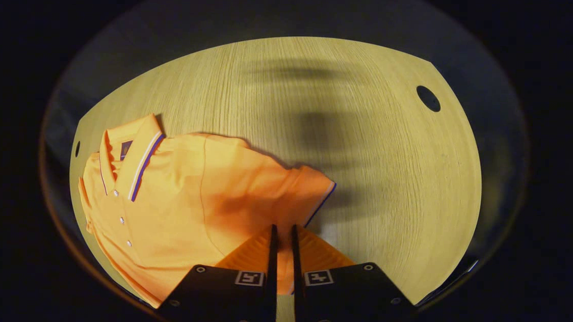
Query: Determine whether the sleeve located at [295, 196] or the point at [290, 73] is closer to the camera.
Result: the sleeve located at [295, 196]
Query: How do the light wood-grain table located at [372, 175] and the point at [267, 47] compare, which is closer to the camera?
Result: the light wood-grain table located at [372, 175]
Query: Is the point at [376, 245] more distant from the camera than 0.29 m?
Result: nope
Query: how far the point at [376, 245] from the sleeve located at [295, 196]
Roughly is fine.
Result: 0.10 m
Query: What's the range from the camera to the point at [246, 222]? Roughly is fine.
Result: 0.13 m
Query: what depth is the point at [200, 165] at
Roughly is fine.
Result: 0.14 m
